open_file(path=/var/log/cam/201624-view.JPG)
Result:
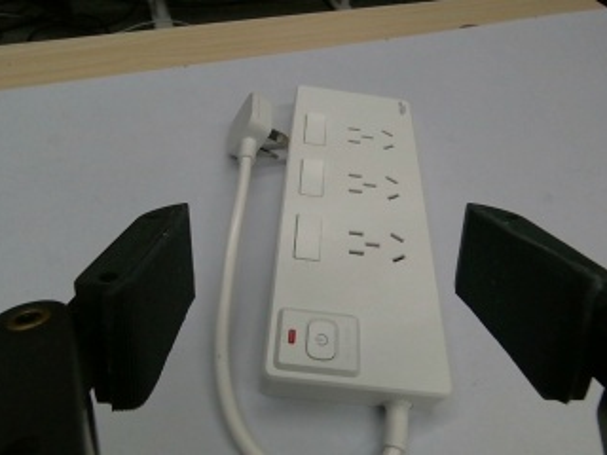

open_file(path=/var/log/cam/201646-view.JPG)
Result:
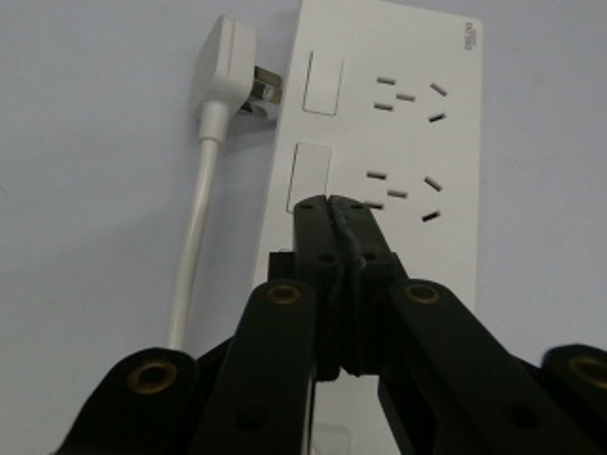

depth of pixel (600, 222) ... 198 mm
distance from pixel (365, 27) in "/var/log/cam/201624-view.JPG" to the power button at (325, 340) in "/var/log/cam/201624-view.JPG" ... 466 mm
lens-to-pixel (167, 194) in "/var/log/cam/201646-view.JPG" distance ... 181 mm
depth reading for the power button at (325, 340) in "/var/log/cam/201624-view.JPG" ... 190 mm
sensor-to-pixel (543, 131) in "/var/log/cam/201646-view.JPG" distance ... 208 mm
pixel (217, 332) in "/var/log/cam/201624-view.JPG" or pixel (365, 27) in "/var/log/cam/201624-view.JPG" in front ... Pixel (217, 332) in "/var/log/cam/201624-view.JPG"
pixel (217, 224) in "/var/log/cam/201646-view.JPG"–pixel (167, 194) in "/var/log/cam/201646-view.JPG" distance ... 26 mm
